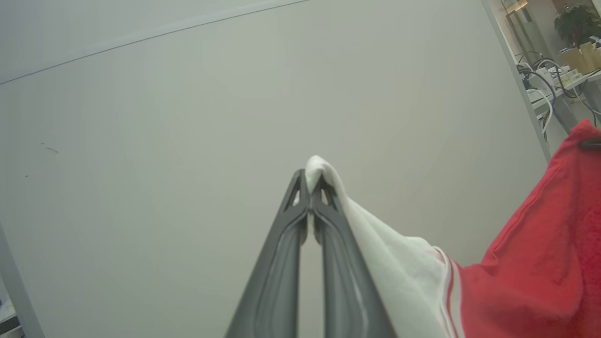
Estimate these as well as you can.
How far away does the pale wall panel located at x=234, y=117 sit from the point where this was shot? (in metres)
Answer: 0.459 meters
What's the depth of the surface at x=206, y=165 in this frame? (in metres)
Answer: 0.457 meters
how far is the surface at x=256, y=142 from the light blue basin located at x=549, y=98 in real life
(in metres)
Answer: There isn't a light blue basin in this view.
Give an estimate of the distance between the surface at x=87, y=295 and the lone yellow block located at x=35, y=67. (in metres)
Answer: I don't see any lone yellow block in this image.
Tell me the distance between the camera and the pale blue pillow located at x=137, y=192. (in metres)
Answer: I don't see the pale blue pillow anywhere in the frame.
